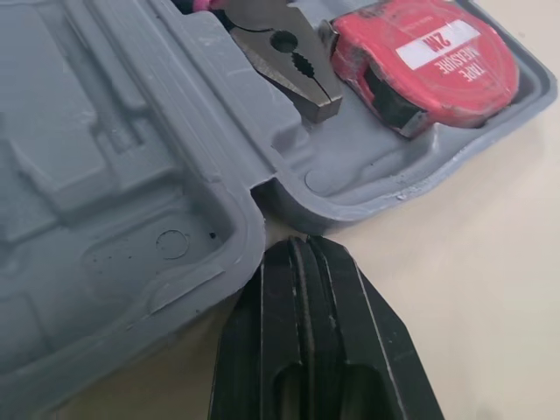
sensor-to-pixel (140, 145) distance (mm): 87
depth at pixel (498, 92) (mm): 108
the tape measure at (429, 52) observed depth (mm): 111
depth to pixel (107, 129) (mm): 87
farther from lens, pixel (192, 231) or pixel (428, 77): pixel (428, 77)
pixel (33, 137) depth (from camera) (mm): 80
